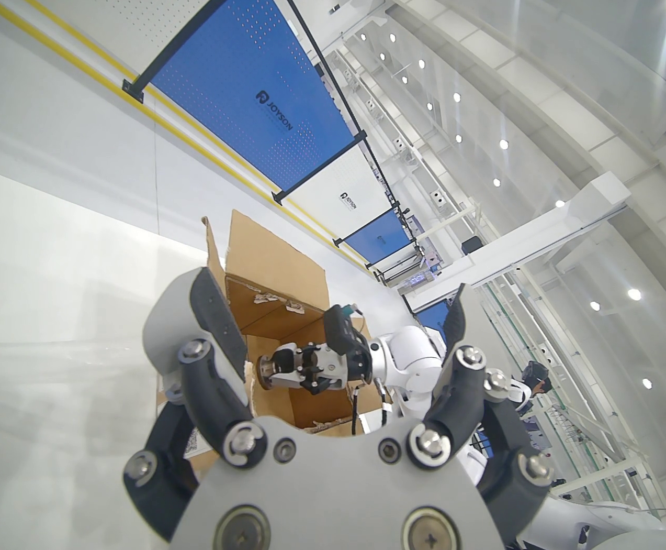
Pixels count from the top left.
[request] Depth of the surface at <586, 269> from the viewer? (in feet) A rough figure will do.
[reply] roughly 20 feet
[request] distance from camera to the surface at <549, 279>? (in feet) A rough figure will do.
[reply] roughly 21 feet
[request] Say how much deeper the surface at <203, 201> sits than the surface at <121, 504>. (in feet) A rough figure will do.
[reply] roughly 5 feet
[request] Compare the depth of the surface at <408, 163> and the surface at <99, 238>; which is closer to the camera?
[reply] the surface at <99, 238>
